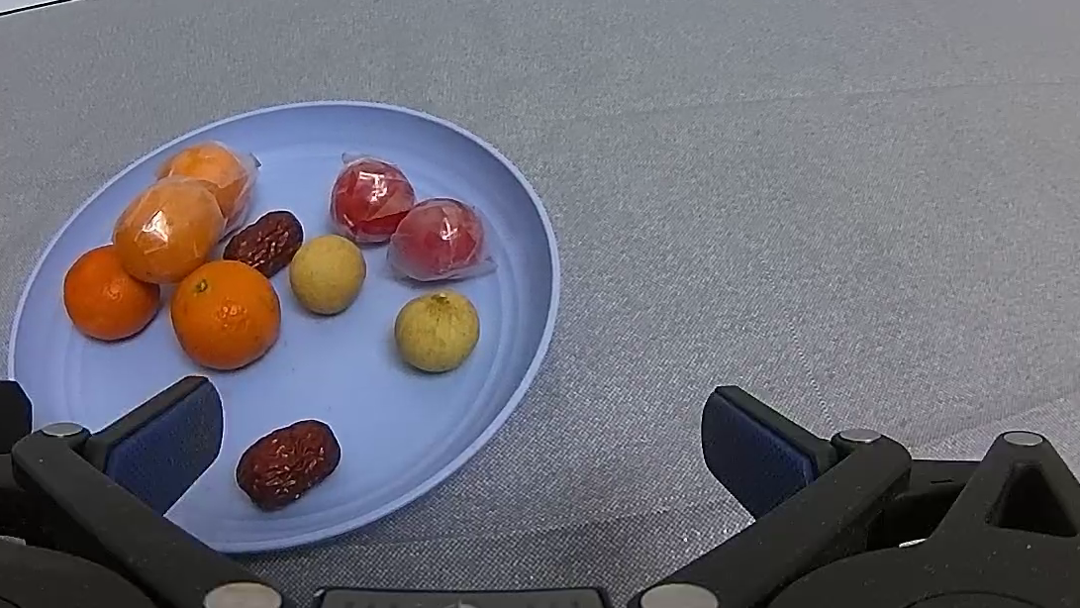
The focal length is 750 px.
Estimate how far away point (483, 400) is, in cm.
22.5
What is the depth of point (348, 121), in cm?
31.2
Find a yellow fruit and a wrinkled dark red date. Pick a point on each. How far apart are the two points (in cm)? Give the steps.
Yellow fruit: pixel (329, 267), depth ≈ 25.0 cm
Wrinkled dark red date: pixel (284, 464), depth ≈ 20.1 cm
Gap across the image ≈ 5.4 cm
Depth gap = 25.0 − 20.1 = 4.9 cm
Distance = √(gap across the image² + depth gap²) = √(5.4² + 4.9²) = 7.3 cm
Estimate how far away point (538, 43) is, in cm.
37.9
